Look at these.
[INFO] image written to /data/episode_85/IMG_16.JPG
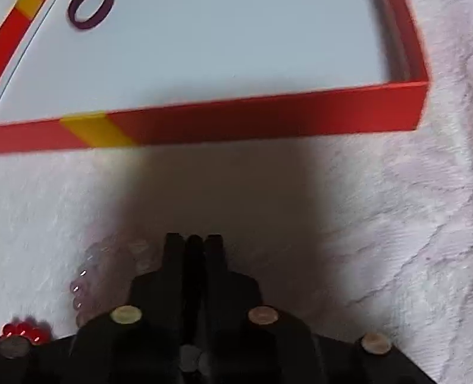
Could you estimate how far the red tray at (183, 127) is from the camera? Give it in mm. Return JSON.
{"estimate_mm": 147}
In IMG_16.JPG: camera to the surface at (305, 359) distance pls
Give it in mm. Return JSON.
{"estimate_mm": 70}
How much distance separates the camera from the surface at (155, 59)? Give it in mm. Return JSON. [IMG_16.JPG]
{"estimate_mm": 184}
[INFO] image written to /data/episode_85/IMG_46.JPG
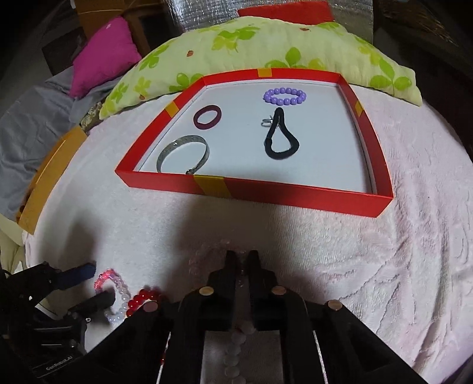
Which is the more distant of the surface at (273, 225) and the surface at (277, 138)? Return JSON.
{"estimate": "surface at (277, 138)"}
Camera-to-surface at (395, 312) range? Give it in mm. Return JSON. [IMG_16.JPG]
{"estimate_mm": 112}
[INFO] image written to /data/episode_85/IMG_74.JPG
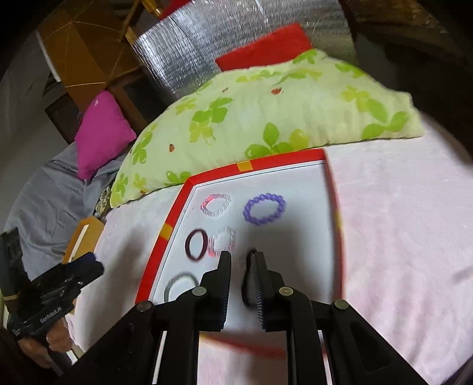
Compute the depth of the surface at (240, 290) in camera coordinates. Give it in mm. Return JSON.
{"estimate_mm": 197}
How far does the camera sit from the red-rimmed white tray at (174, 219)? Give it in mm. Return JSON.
{"estimate_mm": 317}
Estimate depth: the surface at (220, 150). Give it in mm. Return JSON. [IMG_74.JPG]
{"estimate_mm": 340}
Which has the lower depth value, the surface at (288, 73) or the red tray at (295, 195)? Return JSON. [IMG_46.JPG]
{"estimate": "red tray at (295, 195)"}
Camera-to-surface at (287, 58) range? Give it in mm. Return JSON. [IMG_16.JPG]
{"estimate_mm": 163}
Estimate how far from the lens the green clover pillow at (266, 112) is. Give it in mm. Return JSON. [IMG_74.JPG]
{"estimate_mm": 283}
